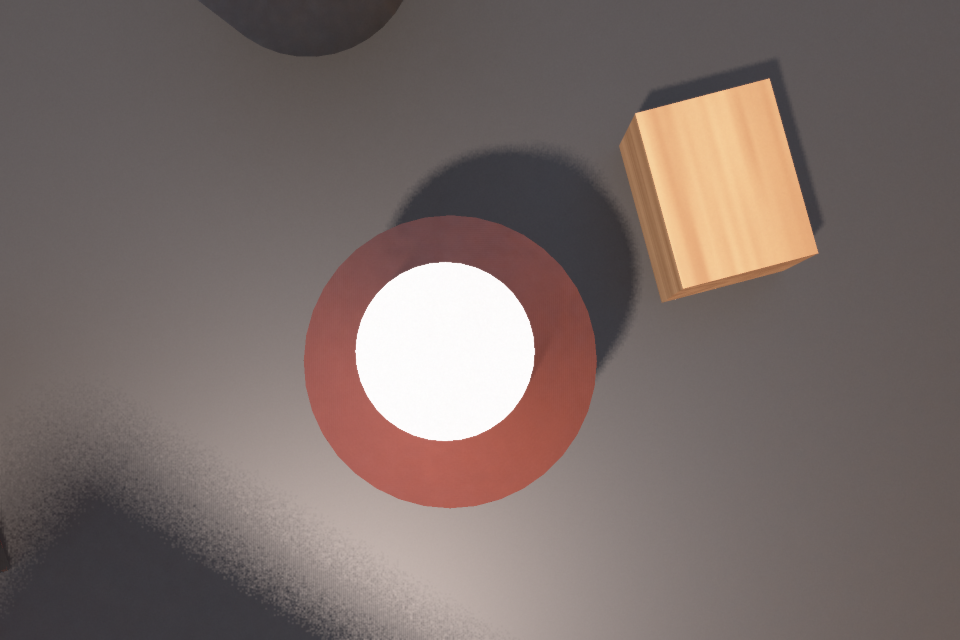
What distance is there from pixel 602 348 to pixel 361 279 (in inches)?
4.59

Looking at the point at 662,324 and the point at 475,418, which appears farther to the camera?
the point at 662,324

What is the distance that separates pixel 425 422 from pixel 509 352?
18 mm

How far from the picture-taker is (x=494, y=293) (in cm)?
25.3

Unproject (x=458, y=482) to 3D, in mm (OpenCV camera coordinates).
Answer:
(-4, 31, 283)

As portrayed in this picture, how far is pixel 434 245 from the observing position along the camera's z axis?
28.3 centimetres

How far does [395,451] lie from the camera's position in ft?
0.910

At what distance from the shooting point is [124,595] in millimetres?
382

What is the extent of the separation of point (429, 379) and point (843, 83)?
0.612ft

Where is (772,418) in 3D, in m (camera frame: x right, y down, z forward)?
(0.075, 0.025, 0.385)

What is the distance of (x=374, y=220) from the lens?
38.9 cm

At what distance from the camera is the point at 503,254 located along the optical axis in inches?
11.18

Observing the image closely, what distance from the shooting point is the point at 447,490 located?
285mm

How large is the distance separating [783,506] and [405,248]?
148mm

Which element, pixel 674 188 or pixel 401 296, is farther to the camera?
pixel 674 188

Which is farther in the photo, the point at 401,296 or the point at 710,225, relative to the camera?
the point at 710,225

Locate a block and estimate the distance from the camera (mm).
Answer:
[716,190], 347 mm

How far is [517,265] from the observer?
0.283m
